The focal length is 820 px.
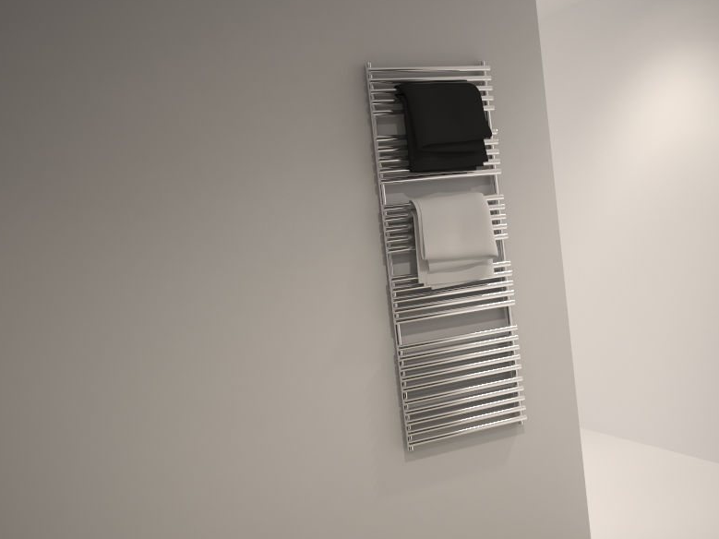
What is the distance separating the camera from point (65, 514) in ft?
7.58

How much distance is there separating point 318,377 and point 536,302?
876mm

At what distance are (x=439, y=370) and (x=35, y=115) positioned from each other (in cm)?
148

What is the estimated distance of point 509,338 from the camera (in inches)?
113

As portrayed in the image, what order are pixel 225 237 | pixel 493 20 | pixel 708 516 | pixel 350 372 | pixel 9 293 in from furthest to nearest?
pixel 708 516 → pixel 493 20 → pixel 350 372 → pixel 225 237 → pixel 9 293

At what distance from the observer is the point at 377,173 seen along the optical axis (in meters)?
2.69

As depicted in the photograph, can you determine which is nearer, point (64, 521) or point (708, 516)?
point (64, 521)

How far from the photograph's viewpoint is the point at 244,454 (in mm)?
2520

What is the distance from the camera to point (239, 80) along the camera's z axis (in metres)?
2.52

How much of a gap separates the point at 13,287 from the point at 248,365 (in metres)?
0.71

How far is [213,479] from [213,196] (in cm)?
86

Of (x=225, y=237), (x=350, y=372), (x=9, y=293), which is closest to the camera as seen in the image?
(x=9, y=293)

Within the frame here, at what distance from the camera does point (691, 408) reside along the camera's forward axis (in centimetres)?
425

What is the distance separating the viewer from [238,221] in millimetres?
2517

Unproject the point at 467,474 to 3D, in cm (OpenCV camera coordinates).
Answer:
(38, 71, 285)

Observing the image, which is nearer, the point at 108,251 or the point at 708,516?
the point at 108,251

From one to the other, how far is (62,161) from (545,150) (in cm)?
167

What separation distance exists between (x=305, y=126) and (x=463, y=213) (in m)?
0.60

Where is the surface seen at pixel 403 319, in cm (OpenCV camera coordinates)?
(15, 17, 270)

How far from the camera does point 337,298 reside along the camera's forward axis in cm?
265

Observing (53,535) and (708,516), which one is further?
(708,516)

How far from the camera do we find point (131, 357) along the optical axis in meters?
2.38

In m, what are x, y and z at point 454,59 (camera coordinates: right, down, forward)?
(0.33, -0.73, 2.83)
